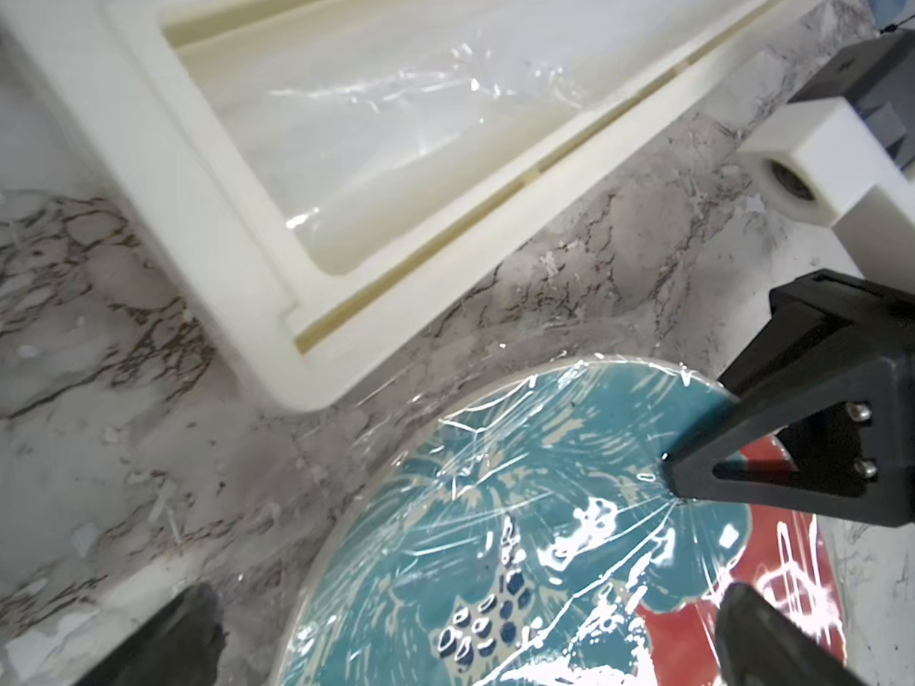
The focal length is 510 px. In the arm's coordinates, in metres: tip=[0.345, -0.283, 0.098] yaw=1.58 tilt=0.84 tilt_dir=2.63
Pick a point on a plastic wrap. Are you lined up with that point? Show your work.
Plastic wrap: pixel (505, 621)
Where the gripper would land if it went straight down: (365, 554)
Gap right in the picture ≈ 0.054 m
Gap up in the picture ≈ -0.025 m
Picture right, in the arm's axes = (cos(yaw), sin(yaw)) = (cos(1.58), sin(1.58)) = (-0.009, 1.000)
Picture up, in the arm's axes = (-sin(yaw), cos(yaw)) = (-1.000, -0.009)
Move = gap right * picture right + gap up * picture up = 0.054 * (-0.009, 1.000) + (-0.025) * (-1.000, -0.009) = (0.025, 0.054) m
Target = tip + move = (0.345, -0.283) + (0.025, 0.054) = (0.370, -0.229) m
Length of the move = sqrt(0.025^2 + 0.054^2) = 0.060 m
Lined up (within 0.02 m)? 0.060 >= 0.02, so no
